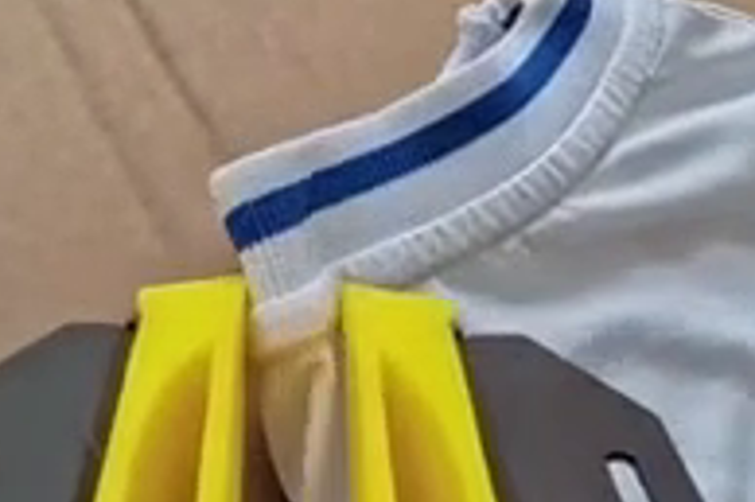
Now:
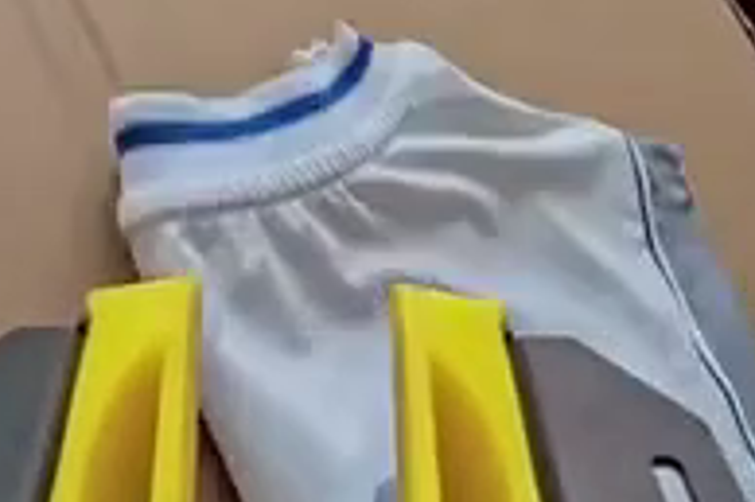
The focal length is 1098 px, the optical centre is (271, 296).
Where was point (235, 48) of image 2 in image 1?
[363, 1]
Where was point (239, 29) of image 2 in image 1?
out of view
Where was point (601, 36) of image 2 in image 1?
out of view
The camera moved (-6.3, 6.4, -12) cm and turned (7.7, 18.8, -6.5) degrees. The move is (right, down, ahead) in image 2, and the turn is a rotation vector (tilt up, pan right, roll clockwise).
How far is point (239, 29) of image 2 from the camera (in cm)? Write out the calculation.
Same point in image 1: out of view, so can't triangulate
Estimated depth ≈ 51.0 cm
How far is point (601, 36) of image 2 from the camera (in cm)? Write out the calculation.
Same point in image 1: out of view, so can't triangulate
Estimated depth ≈ 81.9 cm
